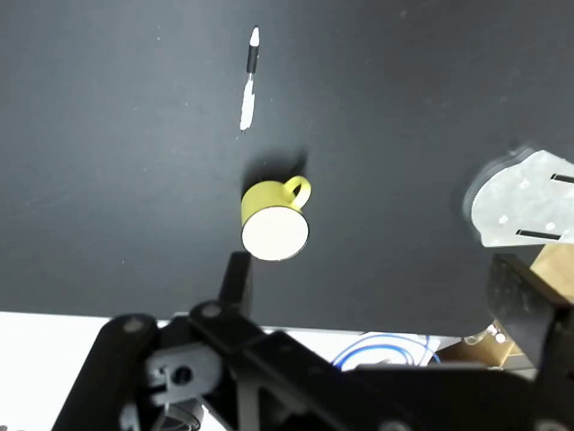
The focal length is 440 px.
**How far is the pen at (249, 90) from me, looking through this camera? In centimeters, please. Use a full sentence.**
The camera sees the pen at (249, 90) at a depth of 58.4 centimeters.

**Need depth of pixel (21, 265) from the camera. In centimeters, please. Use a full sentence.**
Pixel (21, 265) appears at a camera distance of 68.1 centimeters.

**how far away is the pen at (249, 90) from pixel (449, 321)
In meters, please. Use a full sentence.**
From pixel (449, 321) to the pen at (249, 90) it is 0.645 meters.

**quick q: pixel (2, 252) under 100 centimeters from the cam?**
yes

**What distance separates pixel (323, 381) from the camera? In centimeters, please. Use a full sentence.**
The distance between the lens and pixel (323, 381) is 8.3 centimeters.

